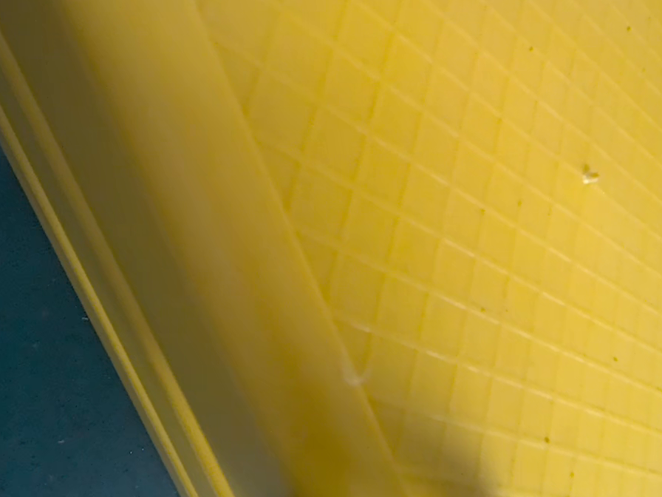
**Is the yellow box at pixel (x=493, y=192) more than 50 millimeters from where the picture was taken? Write 1 for yes and 0 for no.**
1

**Range to pixel (x=115, y=390)? A rough figure will do.**
Around 260 millimeters

**If you measured straight from the yellow box at pixel (x=493, y=192) to pixel (x=115, y=390) with a ruler, what would you get? A rough figure will do.**
Around 227 millimeters

**Using depth, how far is pixel (x=492, y=149) from pixel (x=21, y=385)? A rough figure will do.**
Around 239 millimeters

**is pixel (x=21, y=385) nearer to camera compared to pixel (x=615, y=233)
Write 1 for yes and 0 for no.**
0

